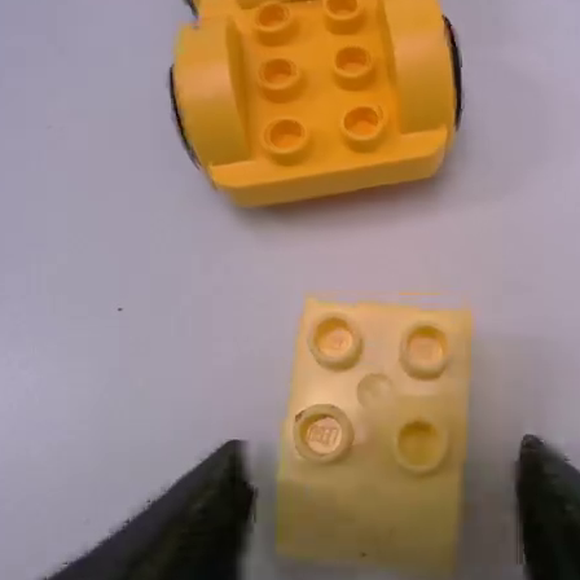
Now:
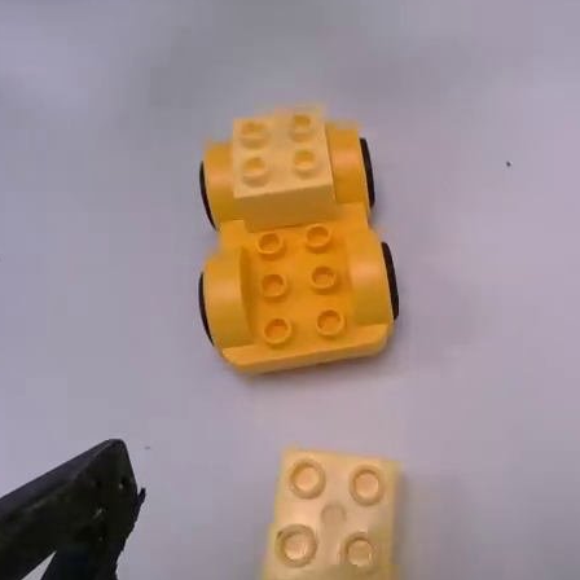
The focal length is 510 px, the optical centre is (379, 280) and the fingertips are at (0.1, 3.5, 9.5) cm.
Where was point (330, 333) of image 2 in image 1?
[365, 138]
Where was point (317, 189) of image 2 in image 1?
out of view
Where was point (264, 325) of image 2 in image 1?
[267, 128]
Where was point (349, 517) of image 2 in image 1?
[401, 395]
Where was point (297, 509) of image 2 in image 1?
[323, 384]
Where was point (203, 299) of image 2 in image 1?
[176, 94]
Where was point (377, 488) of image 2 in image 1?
[441, 354]
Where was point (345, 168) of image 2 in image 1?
out of view
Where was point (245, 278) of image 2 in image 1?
[236, 62]
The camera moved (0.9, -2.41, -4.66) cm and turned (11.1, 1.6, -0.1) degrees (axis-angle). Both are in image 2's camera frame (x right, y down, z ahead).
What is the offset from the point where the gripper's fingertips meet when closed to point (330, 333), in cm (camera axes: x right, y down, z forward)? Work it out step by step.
Same point in image 1: (365, 138)
Lens distortion: small
Corrected for the turn = (365, 138) rotated by (-11.1, -1.6, 0.1) degrees = (352, 240)
Parallax in y = 240 − 333 = -93 px
Pixels from centre = 240 − 280 = -40 px
Depth = (focal length × move down − pixels from centre × move ahead) ÷ parallax = (510 × (-2.41) − (-40) × (-4.66)) ÷ (-93) = (-1229.1 − 186.4) ÷ (-93) = -1415.5 ÷ (-93) = 15.2 cm
Right of the camera = (x − centre x) × depth ÷ focal length = (330 − 379) × 15.2 ÷ 510 = -1.5 cm
Down from the camera = (y − centre y) × depth ÷ focal length = (333 − 280) × 15.2 ÷ 510 = 1.6 cm
From the fingertips = (right, down, depth) − fingertips = (-1.5, 1.6, 15.2) − (0.1, 3.5, 9.5) = (-1.6, -1.9, 5.7) cm
If I closed now, would that point be between the fingertips? no
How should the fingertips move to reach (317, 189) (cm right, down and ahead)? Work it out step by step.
Same point in image 1: out of view, so can't triangulate
Estimated depth ≈ 16.2 cm
Right of the camera = (x − centre x) × depth ÷ focal length = (317 − 379) × 16.2 ÷ 510 = -2.0 cm
Down from the camera = (y − centre y) × depth ÷ focal length = (189 − 280) × 16.2 ÷ 510 = -2.9 cm
From the fingertips = (right, down, depth) − fingertips = (-2.0, -2.9, 16.2) − (0.1, 3.5, 9.5) = (-2.1, -6.4, 6.7) cm
If I closed now, would that point be between the fingertips? no
